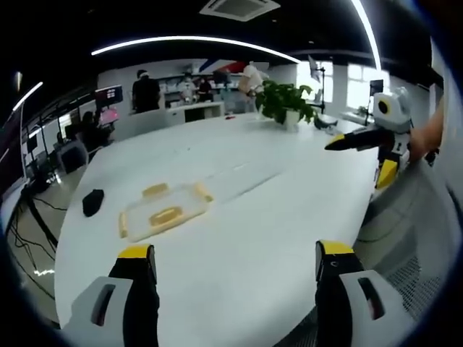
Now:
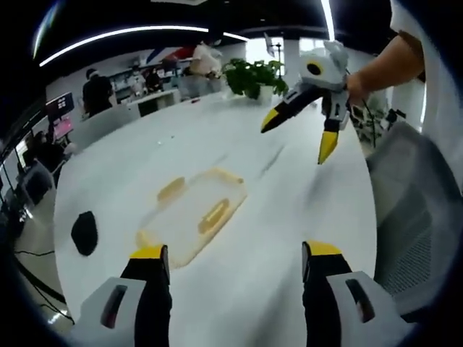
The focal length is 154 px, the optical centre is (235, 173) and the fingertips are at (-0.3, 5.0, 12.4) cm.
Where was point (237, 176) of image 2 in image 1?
[207, 194]
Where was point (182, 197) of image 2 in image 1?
[163, 199]
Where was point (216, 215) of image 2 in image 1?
[165, 216]
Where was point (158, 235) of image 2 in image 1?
[132, 219]
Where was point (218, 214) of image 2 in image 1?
[167, 216]
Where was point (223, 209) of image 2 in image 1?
[175, 214]
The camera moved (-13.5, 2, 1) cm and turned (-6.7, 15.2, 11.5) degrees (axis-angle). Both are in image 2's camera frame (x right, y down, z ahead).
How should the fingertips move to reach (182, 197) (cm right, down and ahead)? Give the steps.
Same point in image 1: (163, 199)
Lens distortion: too large to triangulate
Estimated depth ≈ 25.6 cm
Right of the camera ≈ -9.3 cm
Down from the camera ≈ 4.2 cm
Offset = (right, down, depth) - fingertips = (-9.3, 4.2, 25.6) - (-0.3, 5.0, 12.4) = (-9.0, -0.8, 13.2) cm
Between the fingers? no
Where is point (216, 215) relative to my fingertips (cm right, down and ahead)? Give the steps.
Same point in image 1: (165, 216)
Lens distortion: too large to triangulate
Estimated depth ≈ 19.2 cm
Right of the camera ≈ -2.4 cm
Down from the camera ≈ 5.4 cm
Offset = (right, down, depth) - fingertips = (-2.4, 5.4, 19.2) - (-0.3, 5.0, 12.4) = (-2.1, 0.4, 6.8) cm
Between the fingers? no
